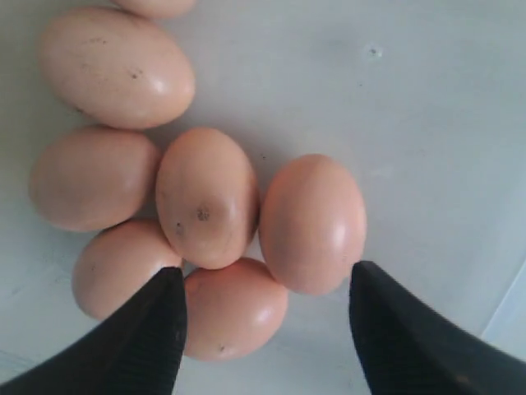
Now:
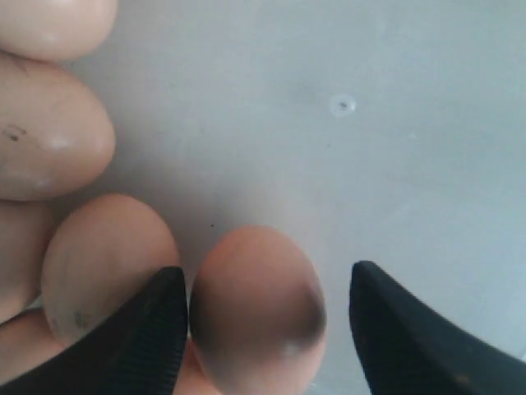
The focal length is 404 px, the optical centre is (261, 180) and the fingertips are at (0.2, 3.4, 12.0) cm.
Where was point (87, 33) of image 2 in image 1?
[178, 2]
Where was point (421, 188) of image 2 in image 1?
[435, 122]
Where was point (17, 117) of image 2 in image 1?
[136, 60]
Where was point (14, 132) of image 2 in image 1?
[134, 72]
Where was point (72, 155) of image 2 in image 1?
[170, 93]
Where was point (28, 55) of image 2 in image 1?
[139, 12]
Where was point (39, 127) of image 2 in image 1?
[150, 69]
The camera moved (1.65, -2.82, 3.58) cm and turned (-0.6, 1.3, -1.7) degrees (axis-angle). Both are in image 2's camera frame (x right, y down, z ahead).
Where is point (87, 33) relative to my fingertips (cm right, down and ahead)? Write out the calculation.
Match in image 1: (178, 2)
Lens distortion: small
Corrected for the turn = (178, 2) rotated by (0.6, -1.3, 1.7) degrees = (173, -6)
Shift in x = 173 − 87 = 86 px
Pixels from centre = 173 − 261 = -88 px
Depth = (focal length × move right − pixels from centre × move ahead) / shift = (404 × 1.65 − (-88) × 3.58) / 86 = (666.6 − (-315.04)) / 86 = 981.64 / 86 = 11.4 cm
Right of the camera = (x − centre x) × depth / focal length = (87 − 261) × 11.4 / 404 = -4.9 cm
Down from the camera = (y − centre y) × depth / focal length = (33 − 180) × 11.4 / 404 = -4.1 cm
Offset = (right, down, depth) − fingertips = (-4.9, -4.1, 11.4) − (0.2, 3.4, 12.0) = (-5.1, -7.5, -0.6) cm
Would closing now pinch that exact spot? no
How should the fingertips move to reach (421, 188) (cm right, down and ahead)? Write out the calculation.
Match in image 1: (435, 122)
Lens distortion: small
Corrected for the turn = (435, 122) rotated by (0.6, -1.3, 1.7) degrees = (426, 123)
Shift in y = 123 − 188 = -65 px
Pixels from centre = 123 − 180 = -57 px
Depth = (focal length × move down − pixels from centre × move ahead) / shift = (404 × (-2.82) − (-57) × 3.58) / (-65) = (-1139.28 − (-204.06)) / (-65) = -935.22 / (-65) = 14.4 cm
Right of the camera = (x − centre x) × depth / focal length = (421 − 261) × 14.4 / 404 = 5.7 cm
Down from the camera = (y − centre y) × depth / focal length = (188 − 180) × 14.4 / 404 = 0.3 cm
Offset = (right, down, depth) − fingertips = (5.7, 0.3, 14.4) − (0.2, 3.4, 12.0) = (5.5, -3.1, 2.4) cm
Would closing now pinch that exact spot? no
